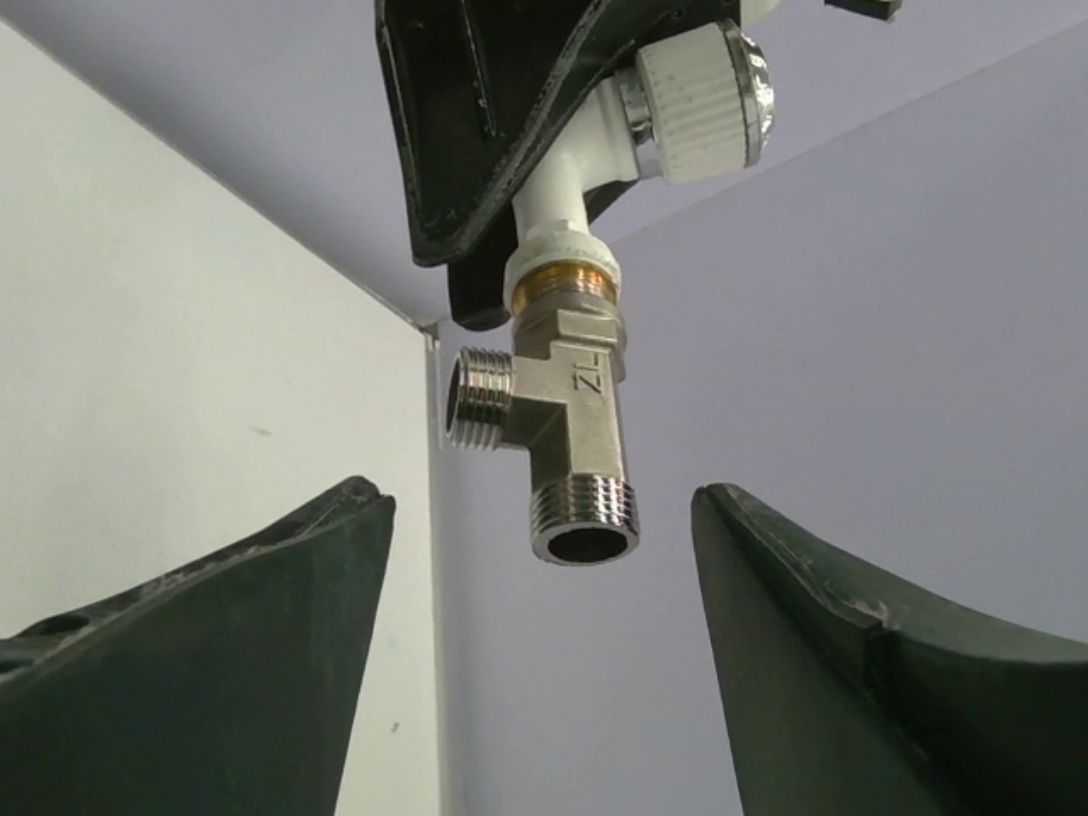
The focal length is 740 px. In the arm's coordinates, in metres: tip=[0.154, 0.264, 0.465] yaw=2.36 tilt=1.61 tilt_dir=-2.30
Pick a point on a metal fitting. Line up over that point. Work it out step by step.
Metal fitting: at (534, 395)
Spot straight below the gripper: (539, 494)
Gap right in the picture ≈ -0.015 m
Gap up in the picture ≈ 0.012 m
Picture right, in the arm's axes = (cos(yaw), sin(yaw)) = (cos(2.36), sin(2.36)) = (-0.710, 0.704)
Picture up, in the arm's axes = (-sin(yaw), cos(yaw)) = (-0.704, -0.710)
Move = gap right × picture right + gap up × picture up = -0.015 × (-0.710, 0.704) + 0.012 × (-0.704, -0.710) = (0.002, -0.019) m
New position = tip + move = (0.154, 0.264) + (0.002, -0.019) = (0.156, 0.245) m
Length of the move = √(0.002² + (-0.019)²) = 0.019 m
Lined up before moving (within 0.02 m)? 0.019 < 0.02, so yes
